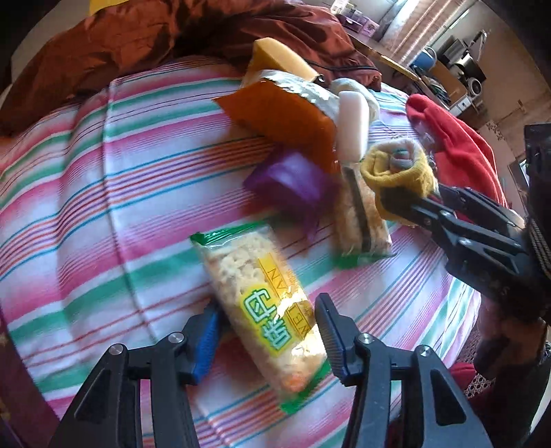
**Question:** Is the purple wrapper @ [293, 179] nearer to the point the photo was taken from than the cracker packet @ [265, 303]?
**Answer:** nope

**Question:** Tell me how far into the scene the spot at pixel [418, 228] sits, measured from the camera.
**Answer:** 20.9 centimetres

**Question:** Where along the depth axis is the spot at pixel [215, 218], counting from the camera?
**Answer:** 13.9 centimetres

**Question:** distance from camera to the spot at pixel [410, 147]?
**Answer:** 12.4 centimetres

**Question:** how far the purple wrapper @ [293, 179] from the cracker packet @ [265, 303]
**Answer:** 8.4 centimetres

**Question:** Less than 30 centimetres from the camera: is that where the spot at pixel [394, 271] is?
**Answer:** yep

